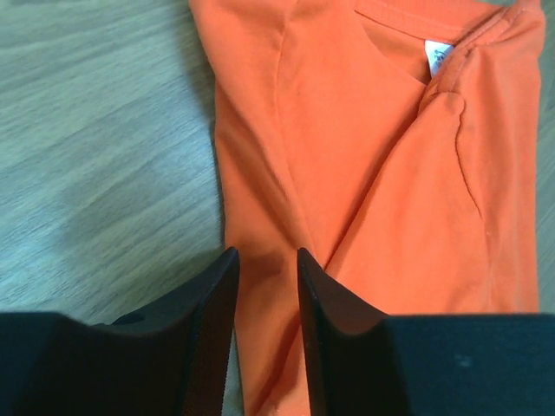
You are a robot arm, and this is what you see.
On screen, is the orange fabric at (367, 162) positioned down or up compared with the white neck label at (438, 51)? down
As pictured, are the gripper fingers to the left or the right of the orange fabric at (367, 162)? left
Right or left? Which way must the white neck label at (438, 51) be moved for it to appear horizontally centred in the photo? left
